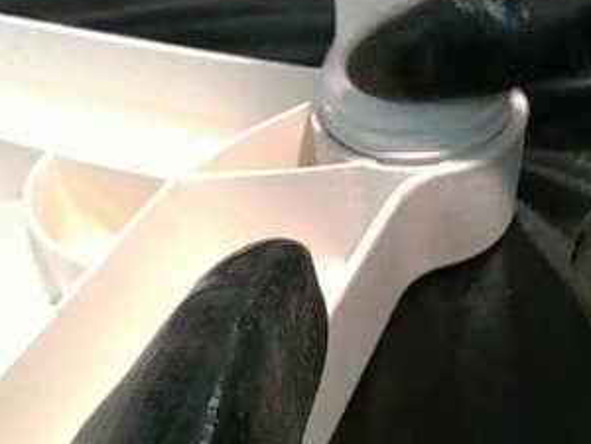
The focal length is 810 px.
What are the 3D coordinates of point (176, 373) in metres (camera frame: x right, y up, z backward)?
(-0.010, -0.013, -0.070)

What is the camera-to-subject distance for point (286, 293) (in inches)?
3.41

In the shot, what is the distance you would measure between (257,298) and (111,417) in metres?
0.02

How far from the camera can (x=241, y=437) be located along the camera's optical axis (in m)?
0.07

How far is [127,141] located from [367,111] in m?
0.08

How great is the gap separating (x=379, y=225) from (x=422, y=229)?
0.81 inches

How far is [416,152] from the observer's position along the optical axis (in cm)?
18.2

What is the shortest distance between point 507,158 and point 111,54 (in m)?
0.11

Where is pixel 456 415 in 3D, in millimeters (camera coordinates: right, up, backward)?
(35, -42, -174)

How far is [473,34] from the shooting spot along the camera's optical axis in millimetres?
156

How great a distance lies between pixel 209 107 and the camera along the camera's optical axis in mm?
224

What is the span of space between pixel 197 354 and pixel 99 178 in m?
0.13

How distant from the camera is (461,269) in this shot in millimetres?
205

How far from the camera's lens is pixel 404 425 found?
6.87 inches

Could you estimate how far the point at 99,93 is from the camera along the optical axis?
0.24 meters

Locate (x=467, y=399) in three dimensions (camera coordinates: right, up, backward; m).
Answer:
(0.038, -0.039, -0.177)

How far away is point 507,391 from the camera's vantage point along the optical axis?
177mm

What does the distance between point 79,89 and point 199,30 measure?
65 millimetres
